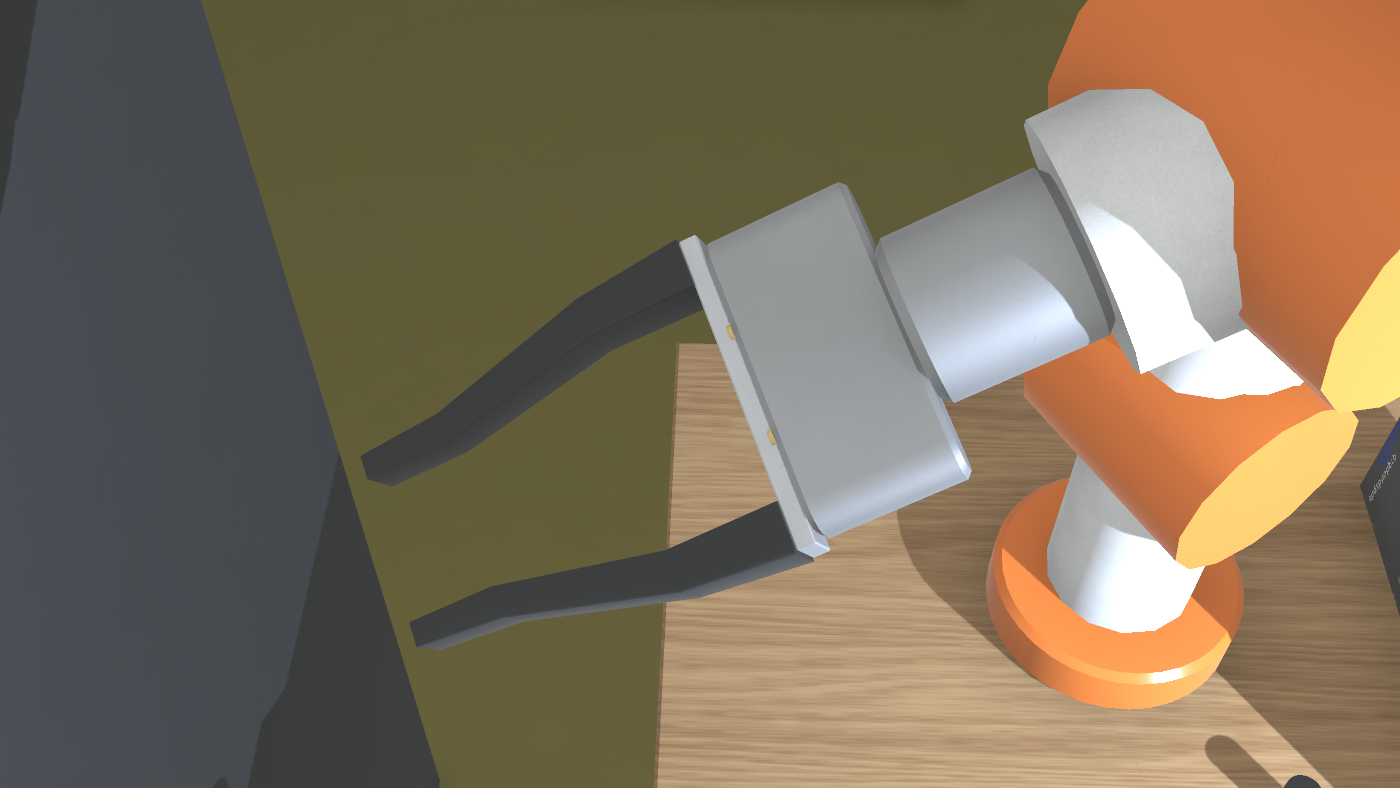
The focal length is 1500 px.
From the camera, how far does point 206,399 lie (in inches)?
31.50

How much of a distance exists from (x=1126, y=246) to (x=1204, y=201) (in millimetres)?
22

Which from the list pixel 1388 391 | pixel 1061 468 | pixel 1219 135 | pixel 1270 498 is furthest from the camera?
pixel 1061 468

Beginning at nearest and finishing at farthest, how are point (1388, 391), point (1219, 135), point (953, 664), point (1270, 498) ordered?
point (1219, 135)
point (1388, 391)
point (1270, 498)
point (953, 664)

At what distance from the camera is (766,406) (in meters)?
0.426

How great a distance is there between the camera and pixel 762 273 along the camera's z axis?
1.423ft

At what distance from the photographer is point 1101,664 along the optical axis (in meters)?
0.771

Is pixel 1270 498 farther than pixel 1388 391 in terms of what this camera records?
Yes

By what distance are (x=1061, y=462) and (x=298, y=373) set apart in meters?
0.486

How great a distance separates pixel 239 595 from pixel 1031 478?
468mm

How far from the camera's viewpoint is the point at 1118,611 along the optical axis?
2.525 ft

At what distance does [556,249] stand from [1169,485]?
1.398 meters

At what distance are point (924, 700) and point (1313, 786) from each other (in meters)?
0.195

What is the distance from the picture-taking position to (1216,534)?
26.59 inches

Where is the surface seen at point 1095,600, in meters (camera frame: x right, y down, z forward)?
(0.204, 0.106, 0.771)

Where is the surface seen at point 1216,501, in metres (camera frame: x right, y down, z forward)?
(0.223, 0.046, 0.645)

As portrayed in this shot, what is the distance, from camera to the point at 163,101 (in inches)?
28.74

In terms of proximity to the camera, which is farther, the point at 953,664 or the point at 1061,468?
the point at 1061,468

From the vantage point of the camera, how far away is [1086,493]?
0.734 metres

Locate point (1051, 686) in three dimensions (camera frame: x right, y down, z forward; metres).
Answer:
(0.187, 0.156, 0.796)

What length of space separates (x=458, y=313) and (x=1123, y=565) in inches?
50.50

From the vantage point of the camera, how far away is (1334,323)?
358 millimetres

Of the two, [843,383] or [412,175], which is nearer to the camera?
[843,383]
